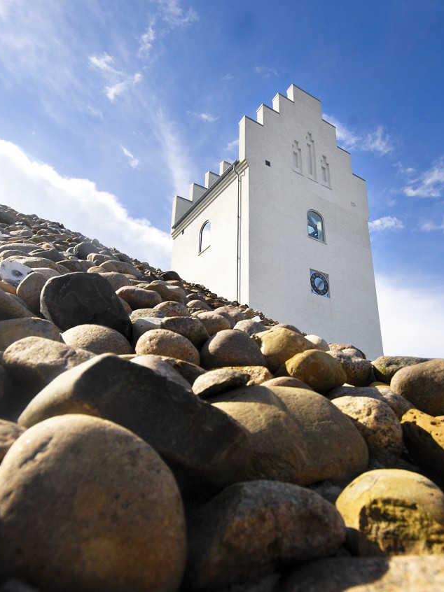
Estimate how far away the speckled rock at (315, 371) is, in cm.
271.3
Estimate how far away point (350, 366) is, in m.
3.250
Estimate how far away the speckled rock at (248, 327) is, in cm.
394.5
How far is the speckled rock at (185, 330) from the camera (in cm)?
308.6
